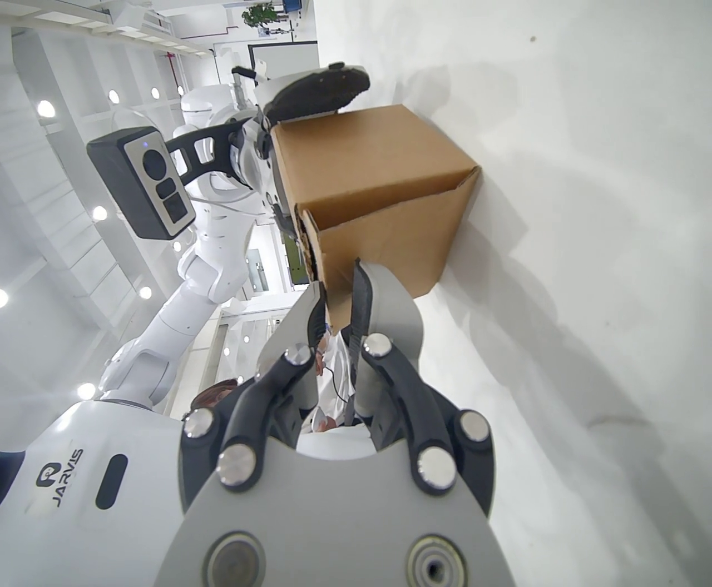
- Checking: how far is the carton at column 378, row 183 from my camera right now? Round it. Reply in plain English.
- The z-distance from the camera to the carton at column 378, row 183 is 11 cm.
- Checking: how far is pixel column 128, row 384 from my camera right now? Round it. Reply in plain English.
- The z-distance from the camera to pixel column 128, row 384 is 49 cm.
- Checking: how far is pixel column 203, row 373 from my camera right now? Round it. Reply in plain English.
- The z-distance from the camera to pixel column 203, row 373 is 489 cm.
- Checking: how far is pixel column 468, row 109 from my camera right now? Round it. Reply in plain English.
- The z-distance from the camera to pixel column 468, row 109 is 10 cm.
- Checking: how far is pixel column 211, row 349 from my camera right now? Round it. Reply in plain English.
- The z-distance from the camera to pixel column 211, row 349 is 516 cm.
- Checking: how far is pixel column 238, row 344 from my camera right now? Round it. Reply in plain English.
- The z-distance from the camera to pixel column 238, row 344 is 559 cm.
